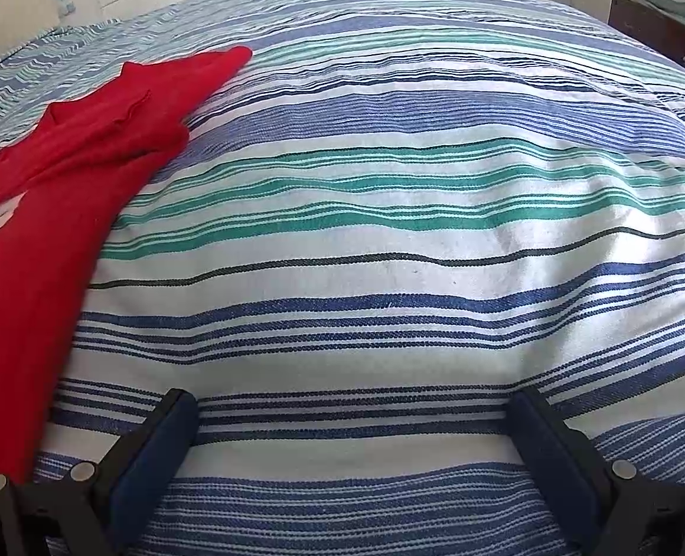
Operator: Give the 3D distance separating pixel (634, 162) and pixel (165, 417). Give it in cm.
Robot: 23.8 cm.
Operator: please estimate depth for pixel (354, 60)
Give it in cm.
Robot: 23.6 cm.
Operator: nearer the camera? pixel (276, 256) or pixel (165, 417)
Robot: Pixel (165, 417).
